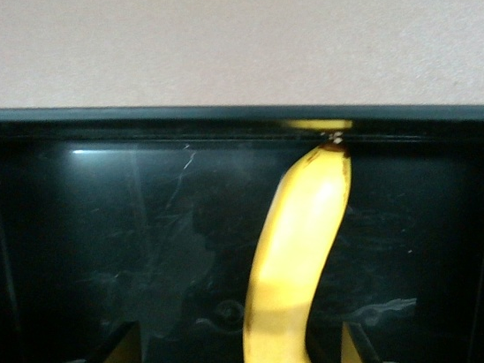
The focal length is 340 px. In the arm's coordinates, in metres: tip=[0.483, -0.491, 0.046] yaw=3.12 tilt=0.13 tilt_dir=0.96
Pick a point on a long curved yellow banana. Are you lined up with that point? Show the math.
Long curved yellow banana: at (299, 261)
Where the gripper would land: (244, 328)
Error right in the image: about 0.028 m
Error up in the image: about 0.036 m
Image right, in the arm's axes = (cos(yaw), sin(yaw)) = (cos(3.12), sin(3.12)) = (-1.000, 0.022)
Image up, in the arm's axes = (-sin(yaw), cos(yaw)) = (-0.022, -1.000)
Move = error right * image right + error up * image up = 0.028 * (-1.000, 0.022) + 0.036 * (-0.022, -1.000) = (-0.029, -0.035) m
Target = tip + move = (0.483, -0.491) + (-0.029, -0.035) = (0.454, -0.526) m
Distance to move = sqrt((-0.029)^2 + (-0.035)^2) = 0.045 m
Lined up (within 0.02 m)? 0.045 >= 0.02, so no
